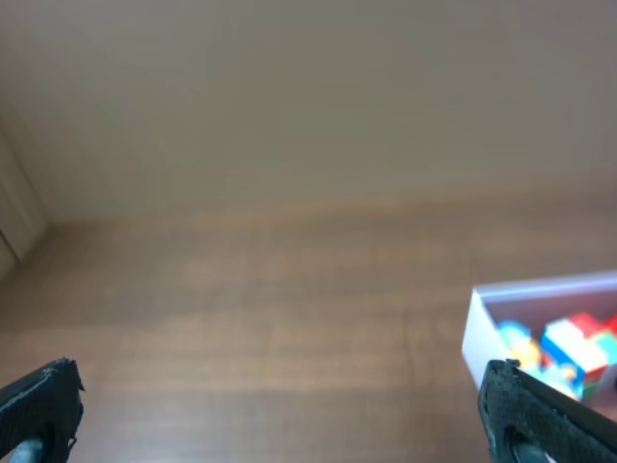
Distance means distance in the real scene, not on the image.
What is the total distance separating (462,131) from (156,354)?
55.7 cm

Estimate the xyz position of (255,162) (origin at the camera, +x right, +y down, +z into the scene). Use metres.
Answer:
(-0.092, -0.117, 0.709)

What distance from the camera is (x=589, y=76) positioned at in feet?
2.041

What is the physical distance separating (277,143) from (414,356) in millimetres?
396

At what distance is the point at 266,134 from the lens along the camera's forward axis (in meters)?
0.677

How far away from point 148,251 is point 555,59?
67.9 centimetres

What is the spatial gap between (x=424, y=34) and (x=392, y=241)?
29.3 cm

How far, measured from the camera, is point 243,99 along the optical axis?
64.1cm

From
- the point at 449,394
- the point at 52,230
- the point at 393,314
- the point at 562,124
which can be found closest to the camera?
the point at 449,394

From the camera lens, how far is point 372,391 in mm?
438

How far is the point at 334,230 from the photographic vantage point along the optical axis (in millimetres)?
674

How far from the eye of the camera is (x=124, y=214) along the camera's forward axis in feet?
2.545

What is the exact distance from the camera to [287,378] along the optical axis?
0.460 metres

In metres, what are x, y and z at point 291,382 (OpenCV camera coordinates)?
(-0.019, 0.166, 0.457)

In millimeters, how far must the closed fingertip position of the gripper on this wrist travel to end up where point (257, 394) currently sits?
384

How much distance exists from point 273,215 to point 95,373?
0.368m

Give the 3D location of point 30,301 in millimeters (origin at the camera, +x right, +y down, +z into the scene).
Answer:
(-426, 107, 609)

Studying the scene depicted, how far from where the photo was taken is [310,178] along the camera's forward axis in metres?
0.726

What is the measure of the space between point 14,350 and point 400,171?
636mm

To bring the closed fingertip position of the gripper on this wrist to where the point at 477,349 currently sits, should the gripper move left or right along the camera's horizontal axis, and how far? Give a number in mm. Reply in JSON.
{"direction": "right", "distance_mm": 174}

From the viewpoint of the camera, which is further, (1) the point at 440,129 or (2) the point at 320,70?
(1) the point at 440,129

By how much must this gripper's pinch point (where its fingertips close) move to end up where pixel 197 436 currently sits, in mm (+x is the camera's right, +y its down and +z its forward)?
(-106, 174, 319)

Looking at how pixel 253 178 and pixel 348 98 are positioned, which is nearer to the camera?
pixel 348 98

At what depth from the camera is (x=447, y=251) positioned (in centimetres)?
60.6

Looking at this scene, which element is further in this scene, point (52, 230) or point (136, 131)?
point (52, 230)

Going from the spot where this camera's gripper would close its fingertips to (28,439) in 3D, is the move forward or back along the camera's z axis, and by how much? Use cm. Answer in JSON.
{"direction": "back", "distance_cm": 2.1}

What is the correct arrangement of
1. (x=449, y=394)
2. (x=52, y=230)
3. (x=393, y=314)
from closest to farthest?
(x=449, y=394) → (x=393, y=314) → (x=52, y=230)
